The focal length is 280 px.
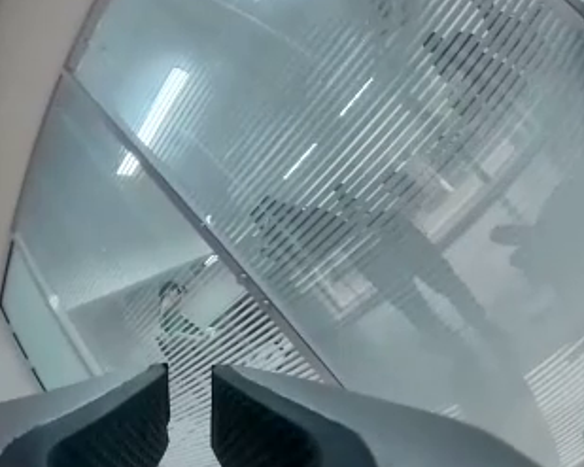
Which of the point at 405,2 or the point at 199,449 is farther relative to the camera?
the point at 199,449

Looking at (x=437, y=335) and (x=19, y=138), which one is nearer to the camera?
(x=437, y=335)

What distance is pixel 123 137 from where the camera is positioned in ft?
2.437

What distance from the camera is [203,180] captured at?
2.324ft

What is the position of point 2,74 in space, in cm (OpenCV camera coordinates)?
(-144.6, -88.0, 86.4)

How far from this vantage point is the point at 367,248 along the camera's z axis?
2.109ft

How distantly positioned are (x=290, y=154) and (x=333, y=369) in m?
0.521

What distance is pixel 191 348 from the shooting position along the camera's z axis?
2.644ft

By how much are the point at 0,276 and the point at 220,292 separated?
5.347ft

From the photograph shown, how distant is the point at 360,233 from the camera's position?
642 mm

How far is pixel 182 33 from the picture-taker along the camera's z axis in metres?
0.646

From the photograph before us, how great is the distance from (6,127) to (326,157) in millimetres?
1539

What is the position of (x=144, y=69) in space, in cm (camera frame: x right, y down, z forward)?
(-40.2, -49.6, 69.0)

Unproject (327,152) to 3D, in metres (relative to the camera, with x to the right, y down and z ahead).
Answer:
(0.082, -0.174, 0.635)

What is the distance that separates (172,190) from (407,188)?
57.1 cm

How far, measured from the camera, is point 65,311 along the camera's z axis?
0.982 m

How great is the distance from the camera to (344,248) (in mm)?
655

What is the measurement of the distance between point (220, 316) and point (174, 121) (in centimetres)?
55.5

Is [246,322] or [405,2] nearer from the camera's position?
[405,2]

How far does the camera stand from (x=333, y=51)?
583mm

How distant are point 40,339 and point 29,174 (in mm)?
961
